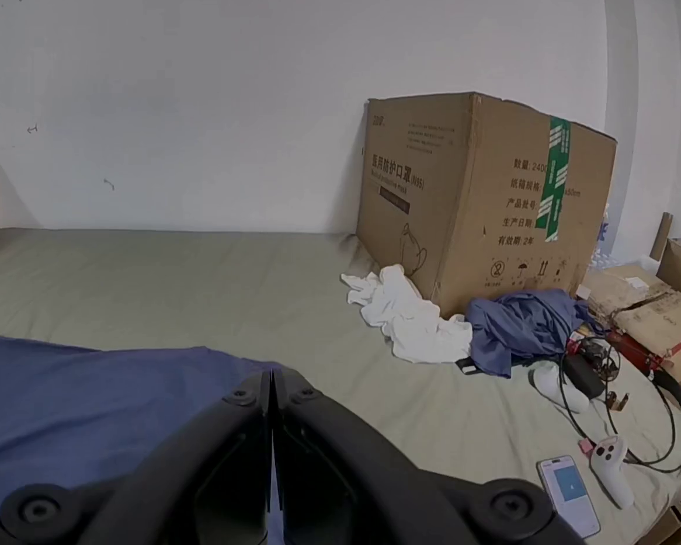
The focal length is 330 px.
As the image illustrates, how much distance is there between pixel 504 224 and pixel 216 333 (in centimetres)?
62.5

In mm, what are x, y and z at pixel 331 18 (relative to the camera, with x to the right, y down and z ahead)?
(6, -834, 888)

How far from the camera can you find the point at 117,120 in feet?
2.81

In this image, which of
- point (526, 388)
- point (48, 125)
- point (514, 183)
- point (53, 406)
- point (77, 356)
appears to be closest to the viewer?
point (53, 406)

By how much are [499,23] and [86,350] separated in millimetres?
1684

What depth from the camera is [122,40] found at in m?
0.74

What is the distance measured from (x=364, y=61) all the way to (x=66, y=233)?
1232mm

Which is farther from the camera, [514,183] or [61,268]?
[61,268]

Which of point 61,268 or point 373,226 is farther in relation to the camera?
point 373,226

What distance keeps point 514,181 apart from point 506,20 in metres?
0.97

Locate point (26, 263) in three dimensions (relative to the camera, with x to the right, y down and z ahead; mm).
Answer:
(-898, 6, 666)

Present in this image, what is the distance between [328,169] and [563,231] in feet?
2.54

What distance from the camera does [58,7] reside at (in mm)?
588

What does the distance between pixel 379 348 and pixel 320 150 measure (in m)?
0.73

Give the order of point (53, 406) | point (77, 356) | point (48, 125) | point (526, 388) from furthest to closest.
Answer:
1. point (48, 125)
2. point (526, 388)
3. point (77, 356)
4. point (53, 406)

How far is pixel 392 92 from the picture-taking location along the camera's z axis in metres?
1.05

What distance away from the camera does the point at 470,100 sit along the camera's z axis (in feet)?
1.76

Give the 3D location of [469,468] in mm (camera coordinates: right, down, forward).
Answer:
(191, 276, 404)

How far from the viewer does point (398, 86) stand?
105.0 cm

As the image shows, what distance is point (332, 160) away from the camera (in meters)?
1.12

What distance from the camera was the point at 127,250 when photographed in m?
0.86

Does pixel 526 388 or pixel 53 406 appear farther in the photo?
pixel 526 388

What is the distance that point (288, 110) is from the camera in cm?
100.0
